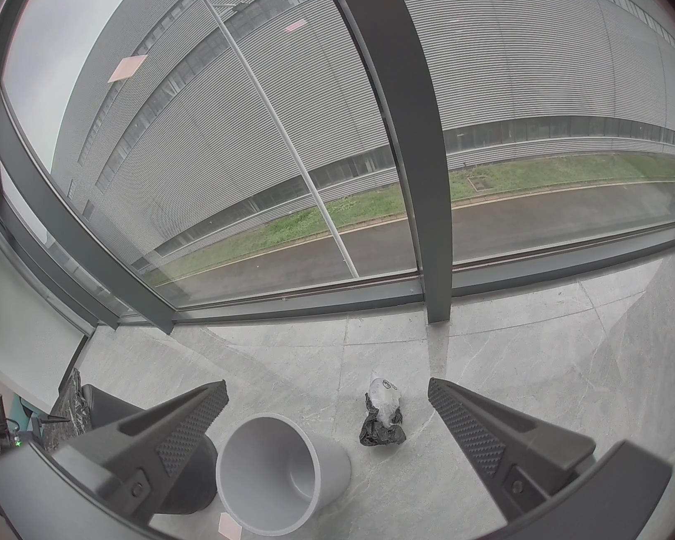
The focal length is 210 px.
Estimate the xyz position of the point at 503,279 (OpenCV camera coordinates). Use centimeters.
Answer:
(47.0, 2.4, 52.4)

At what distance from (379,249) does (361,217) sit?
0.118 meters

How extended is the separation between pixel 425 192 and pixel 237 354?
0.852 m

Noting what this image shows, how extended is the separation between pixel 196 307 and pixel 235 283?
44.1cm

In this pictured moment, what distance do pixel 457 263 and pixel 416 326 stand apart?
23.6cm

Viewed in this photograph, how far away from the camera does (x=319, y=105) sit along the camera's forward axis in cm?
36.6

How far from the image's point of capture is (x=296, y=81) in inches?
13.03

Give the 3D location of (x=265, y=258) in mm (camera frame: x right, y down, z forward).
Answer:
(-244, -39, 708)

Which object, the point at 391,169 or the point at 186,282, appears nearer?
the point at 391,169

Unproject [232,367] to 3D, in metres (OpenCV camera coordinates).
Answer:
(-0.411, 0.383, 0.744)

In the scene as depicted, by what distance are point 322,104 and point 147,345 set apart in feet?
5.551

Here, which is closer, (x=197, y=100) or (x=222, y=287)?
(x=197, y=100)

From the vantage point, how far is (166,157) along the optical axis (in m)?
0.447

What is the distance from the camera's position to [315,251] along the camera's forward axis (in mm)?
660

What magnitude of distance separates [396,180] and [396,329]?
0.410 m

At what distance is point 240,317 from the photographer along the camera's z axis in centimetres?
88.4

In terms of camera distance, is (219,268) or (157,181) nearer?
(157,181)

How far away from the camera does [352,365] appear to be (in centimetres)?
59.3

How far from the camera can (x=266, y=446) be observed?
386 mm

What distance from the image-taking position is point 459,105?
1.083 feet

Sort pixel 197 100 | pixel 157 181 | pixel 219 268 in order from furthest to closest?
pixel 219 268, pixel 157 181, pixel 197 100

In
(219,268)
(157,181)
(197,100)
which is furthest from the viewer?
(219,268)

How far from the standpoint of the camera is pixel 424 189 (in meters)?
0.305
